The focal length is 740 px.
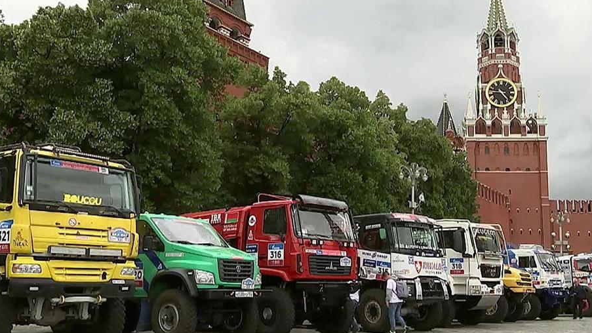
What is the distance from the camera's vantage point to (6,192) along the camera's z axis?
11669 mm

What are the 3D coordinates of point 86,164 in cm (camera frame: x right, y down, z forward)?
(-351, -4, 1246)

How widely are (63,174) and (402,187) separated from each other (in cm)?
3022

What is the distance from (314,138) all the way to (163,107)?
11385 millimetres

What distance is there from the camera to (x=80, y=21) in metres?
25.3

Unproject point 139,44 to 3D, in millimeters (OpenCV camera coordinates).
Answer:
(-5199, -4076, 24708)

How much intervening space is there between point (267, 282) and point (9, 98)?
502 inches

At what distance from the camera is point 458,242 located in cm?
2025

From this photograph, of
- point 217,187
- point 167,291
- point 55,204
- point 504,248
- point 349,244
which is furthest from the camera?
point 217,187

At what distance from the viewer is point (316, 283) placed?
1577cm

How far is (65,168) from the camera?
12221 mm

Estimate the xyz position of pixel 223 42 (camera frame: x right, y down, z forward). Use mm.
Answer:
(-5060, -8600, 51494)

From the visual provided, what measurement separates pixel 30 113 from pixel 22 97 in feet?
2.45

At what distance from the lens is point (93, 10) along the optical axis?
84.7ft

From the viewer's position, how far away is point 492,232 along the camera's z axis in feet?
69.8

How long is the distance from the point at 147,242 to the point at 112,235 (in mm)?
1717

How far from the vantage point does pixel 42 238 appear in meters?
11.5

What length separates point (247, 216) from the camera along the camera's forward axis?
16908 millimetres

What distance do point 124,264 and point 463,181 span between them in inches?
1771

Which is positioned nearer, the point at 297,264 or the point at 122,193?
the point at 122,193

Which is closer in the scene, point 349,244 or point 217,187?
point 349,244

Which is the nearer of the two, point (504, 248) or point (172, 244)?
point (172, 244)

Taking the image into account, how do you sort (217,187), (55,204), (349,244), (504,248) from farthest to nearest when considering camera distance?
(217,187)
(504,248)
(349,244)
(55,204)
